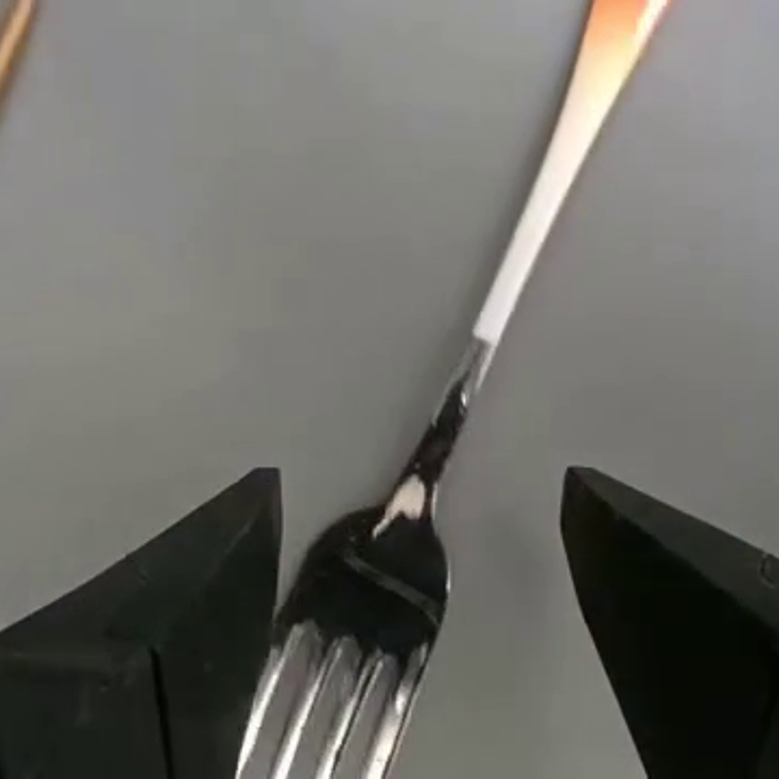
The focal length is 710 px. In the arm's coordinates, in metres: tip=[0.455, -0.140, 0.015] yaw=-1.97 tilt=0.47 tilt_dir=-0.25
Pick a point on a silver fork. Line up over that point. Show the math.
Silver fork: at (360, 617)
Spot straight below the gripper: (439, 496)
Offset right in the picture ≈ -0.014 m
Offset up in the picture ≈ -0.021 m
Picture right, in the arm's axes = (cos(yaw), sin(yaw)) = (cos(-1.97), sin(-1.97)) = (-0.389, -0.921)
Picture up, in the arm's axes = (-sin(yaw), cos(yaw)) = (0.921, -0.389)
Move = offset right × picture right + offset up × picture up = -0.014 × (-0.389, -0.921) + (-0.021) × (0.921, -0.389) = (-0.014, 0.021) m
New position = tip + move = (0.455, -0.140) + (-0.014, 0.021) = (0.441, -0.119) m
Distance to move = √((-0.014)² + 0.021²) = 0.025 m
Lined up before moving (within 0.02 m)? 0.025 ≥ 0.02, so no
